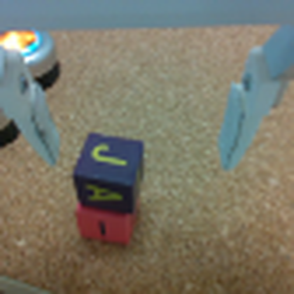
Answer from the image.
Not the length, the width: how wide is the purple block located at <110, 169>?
0.036 m.

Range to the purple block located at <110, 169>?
0.212 m.

